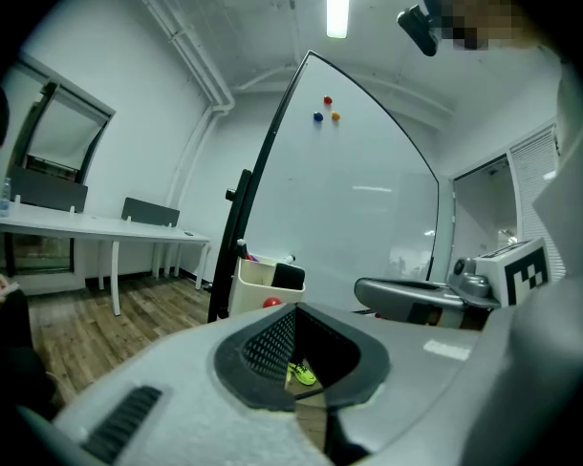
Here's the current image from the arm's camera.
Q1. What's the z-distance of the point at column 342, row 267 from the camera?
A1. about 0.400 metres

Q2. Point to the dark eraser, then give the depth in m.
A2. column 289, row 277, 0.246 metres

